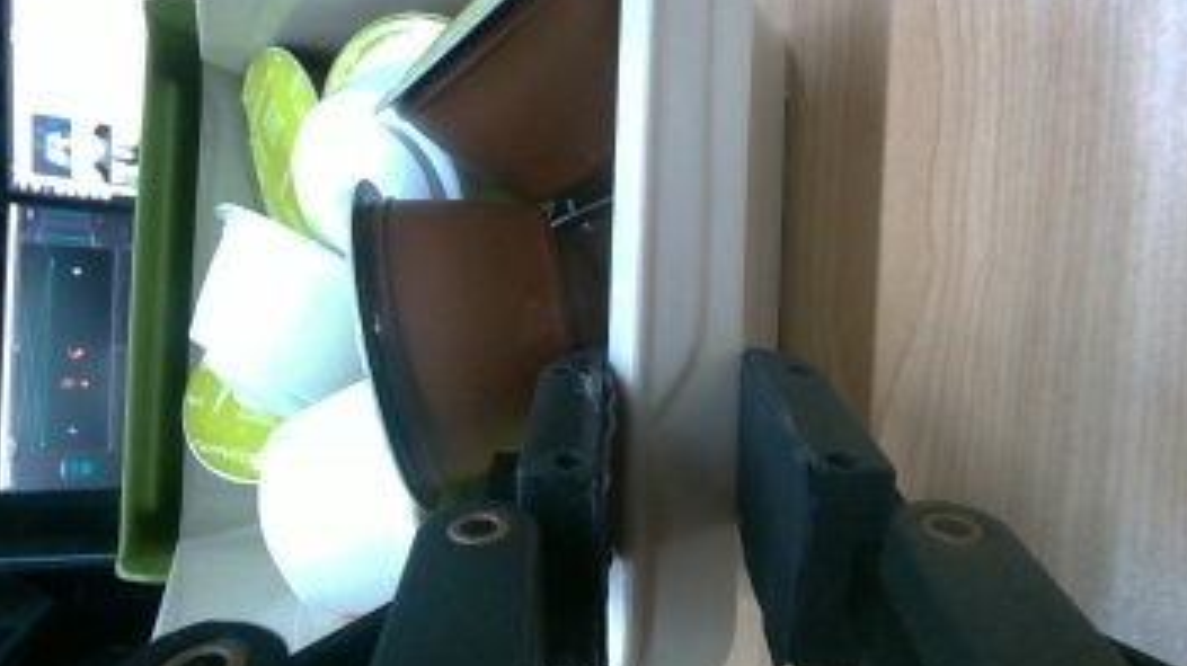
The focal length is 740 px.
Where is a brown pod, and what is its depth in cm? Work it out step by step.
Position in the image: (458, 265)
Opposite edges: (433, 200), (499, 452)
Size in pixels = √((499 − 433)² + (452 − 200)²) = 260 px
Actual size ≈ 3.3 cm
Distance from the camera = focal length × actual size / size in pixels = 740 × 3.3 / 260 = 9.4 cm
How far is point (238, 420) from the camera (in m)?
0.181
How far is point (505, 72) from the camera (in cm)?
8.9
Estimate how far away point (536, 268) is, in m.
0.093
